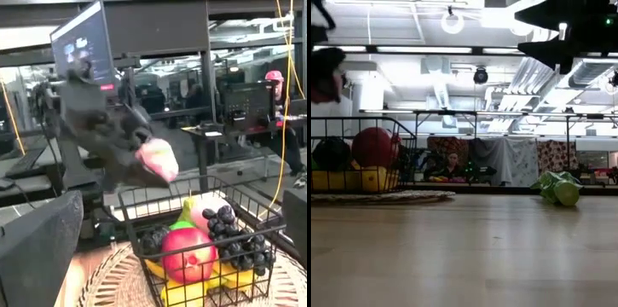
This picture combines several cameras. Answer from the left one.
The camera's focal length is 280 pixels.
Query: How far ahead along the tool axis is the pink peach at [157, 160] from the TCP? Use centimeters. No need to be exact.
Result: 34 centimeters from the fingertips.
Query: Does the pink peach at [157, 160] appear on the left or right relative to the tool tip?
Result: Looks like left.
